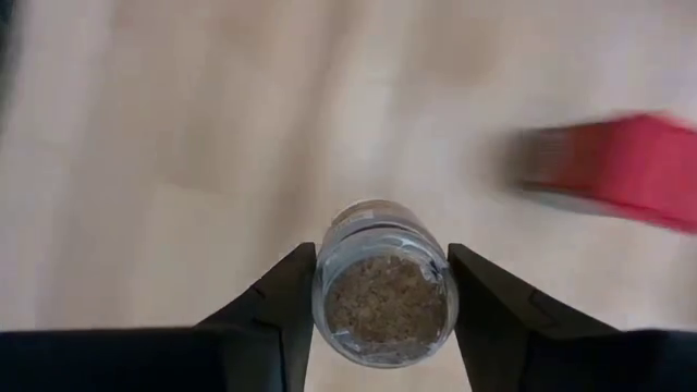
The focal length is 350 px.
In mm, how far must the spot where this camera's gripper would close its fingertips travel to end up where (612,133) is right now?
128

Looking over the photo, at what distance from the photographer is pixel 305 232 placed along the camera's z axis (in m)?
0.22

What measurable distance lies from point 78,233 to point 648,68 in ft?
1.23

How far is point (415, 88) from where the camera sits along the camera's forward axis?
0.22 m

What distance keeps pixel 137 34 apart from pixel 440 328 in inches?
8.83

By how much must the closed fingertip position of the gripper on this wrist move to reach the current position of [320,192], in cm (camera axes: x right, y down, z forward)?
(-2.9, -2.1, 11.1)

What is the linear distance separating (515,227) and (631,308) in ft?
0.35

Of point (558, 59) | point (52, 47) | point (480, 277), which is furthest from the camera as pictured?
point (558, 59)

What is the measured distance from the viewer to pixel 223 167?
214mm

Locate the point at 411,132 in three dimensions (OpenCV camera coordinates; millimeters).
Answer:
(38, -40, 221)

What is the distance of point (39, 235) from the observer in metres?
0.21

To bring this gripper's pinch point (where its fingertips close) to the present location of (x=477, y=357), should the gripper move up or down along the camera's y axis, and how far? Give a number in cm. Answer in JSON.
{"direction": "down", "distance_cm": 1.9}

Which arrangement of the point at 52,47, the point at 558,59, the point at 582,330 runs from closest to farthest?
the point at 582,330 < the point at 52,47 < the point at 558,59

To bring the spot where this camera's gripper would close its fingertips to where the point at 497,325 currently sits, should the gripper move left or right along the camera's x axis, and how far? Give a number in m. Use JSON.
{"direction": "right", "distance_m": 0.020}

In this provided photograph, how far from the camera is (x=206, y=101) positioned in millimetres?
209

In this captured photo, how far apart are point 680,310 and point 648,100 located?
150 mm

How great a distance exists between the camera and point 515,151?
0.23 meters

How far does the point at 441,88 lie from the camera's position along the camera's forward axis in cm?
22.0

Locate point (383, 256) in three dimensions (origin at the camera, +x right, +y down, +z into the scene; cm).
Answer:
(0.8, 1.4, 8.5)

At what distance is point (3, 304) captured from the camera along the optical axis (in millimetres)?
212

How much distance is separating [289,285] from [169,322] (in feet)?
0.61

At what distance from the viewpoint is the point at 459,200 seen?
22.8 centimetres

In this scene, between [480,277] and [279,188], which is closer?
[480,277]

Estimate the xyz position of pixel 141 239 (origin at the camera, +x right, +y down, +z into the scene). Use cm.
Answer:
(-12.7, 2.6, 21.4)

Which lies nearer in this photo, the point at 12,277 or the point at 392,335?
the point at 392,335

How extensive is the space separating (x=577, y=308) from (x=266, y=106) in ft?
0.81
